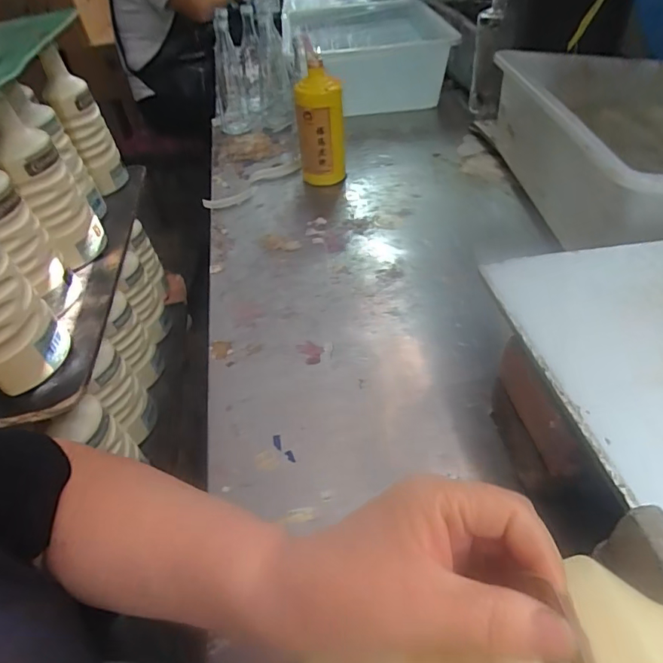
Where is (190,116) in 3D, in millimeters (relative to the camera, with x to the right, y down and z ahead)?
(-371, -568, 1271)

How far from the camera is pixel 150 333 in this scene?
85.8 centimetres

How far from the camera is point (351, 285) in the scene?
664 mm

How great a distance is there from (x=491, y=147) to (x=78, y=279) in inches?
29.82

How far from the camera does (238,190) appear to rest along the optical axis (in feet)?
2.756

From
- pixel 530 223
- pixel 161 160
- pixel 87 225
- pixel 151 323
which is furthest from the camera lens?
pixel 161 160

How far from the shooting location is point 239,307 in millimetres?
634

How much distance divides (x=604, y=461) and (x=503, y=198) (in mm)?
604

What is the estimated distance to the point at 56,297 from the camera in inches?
23.64

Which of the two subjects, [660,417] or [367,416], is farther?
[367,416]

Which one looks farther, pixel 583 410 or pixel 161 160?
pixel 161 160

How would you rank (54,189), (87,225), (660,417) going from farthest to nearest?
1. (87,225)
2. (54,189)
3. (660,417)

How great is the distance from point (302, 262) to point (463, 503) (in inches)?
20.83

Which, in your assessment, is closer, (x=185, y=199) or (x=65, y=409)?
(x=65, y=409)

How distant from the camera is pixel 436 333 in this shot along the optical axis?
1.929 ft

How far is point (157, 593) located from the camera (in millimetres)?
273

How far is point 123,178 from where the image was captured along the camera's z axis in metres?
0.811

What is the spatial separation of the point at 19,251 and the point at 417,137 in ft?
2.483

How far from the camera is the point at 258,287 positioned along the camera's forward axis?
0.665 metres

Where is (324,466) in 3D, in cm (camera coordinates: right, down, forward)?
(-0.7, 13.2, 47.2)

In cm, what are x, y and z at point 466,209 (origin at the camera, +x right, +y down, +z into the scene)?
(22.7, -20.5, 80.8)

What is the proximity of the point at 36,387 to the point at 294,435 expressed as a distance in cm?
29.2

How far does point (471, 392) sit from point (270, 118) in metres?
0.759
